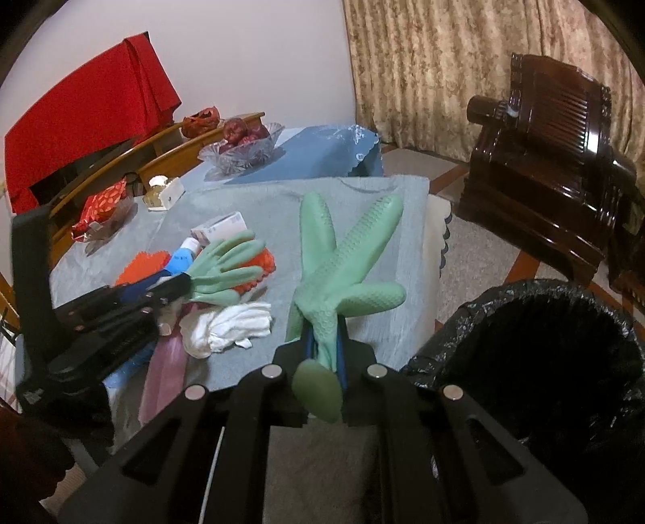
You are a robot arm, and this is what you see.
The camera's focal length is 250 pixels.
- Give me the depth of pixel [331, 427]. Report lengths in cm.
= 15.8
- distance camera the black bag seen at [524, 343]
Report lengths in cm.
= 20.4
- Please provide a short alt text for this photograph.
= A robotic gripper holds a pale green rubber glove in front of a cluttered, cloth-covered table.
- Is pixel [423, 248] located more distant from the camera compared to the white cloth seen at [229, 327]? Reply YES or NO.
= YES.
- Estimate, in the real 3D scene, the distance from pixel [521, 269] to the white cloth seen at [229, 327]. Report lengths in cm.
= 110.0
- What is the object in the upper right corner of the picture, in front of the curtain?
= A dark wooden armchair
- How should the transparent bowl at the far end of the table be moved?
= Keep it level to avoid spilling its contents.
